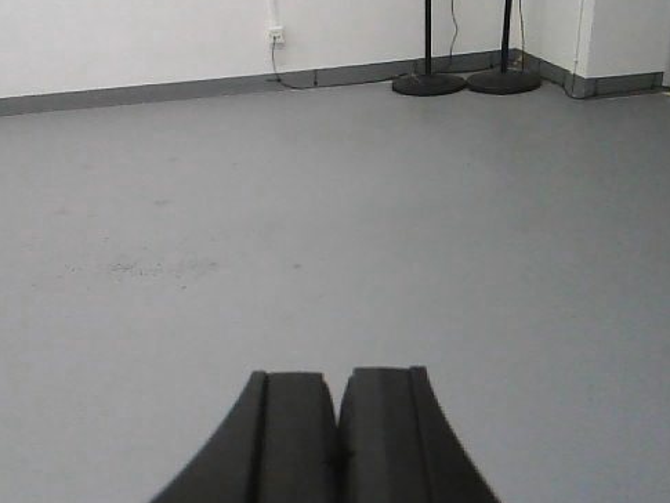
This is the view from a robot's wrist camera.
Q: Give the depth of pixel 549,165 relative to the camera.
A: Pixel 549,165 sits 8.4ft from the camera.
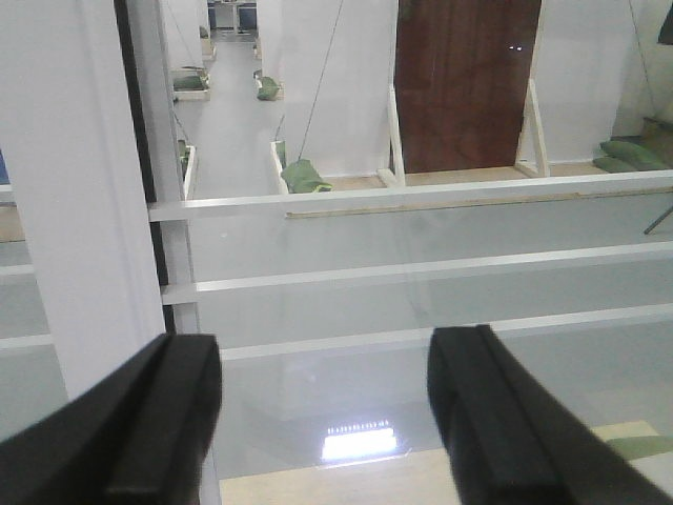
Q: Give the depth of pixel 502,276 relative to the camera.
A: Pixel 502,276 sits 1.4ft from the camera.
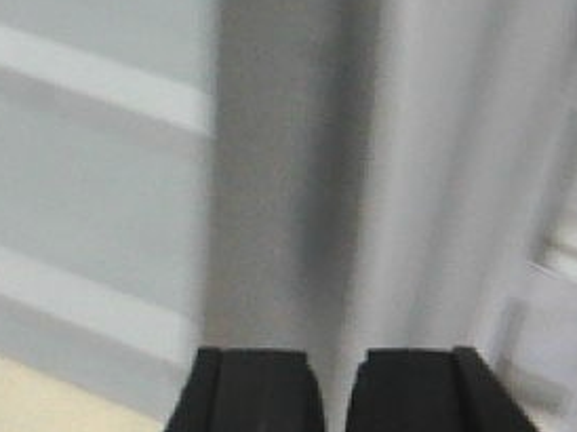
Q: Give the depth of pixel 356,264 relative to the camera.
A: Pixel 356,264 sits 0.8ft from the camera.
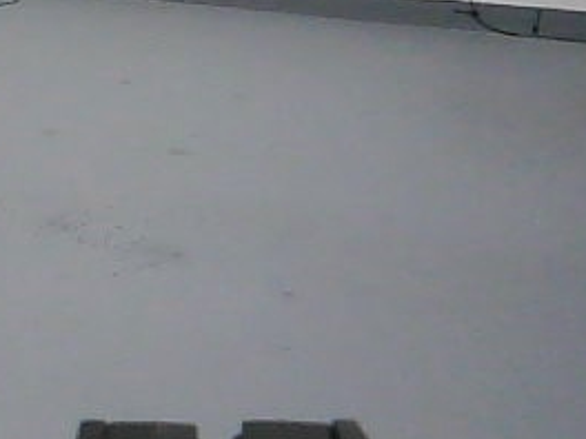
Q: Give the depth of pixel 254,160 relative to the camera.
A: Pixel 254,160 sits 8.6ft from the camera.
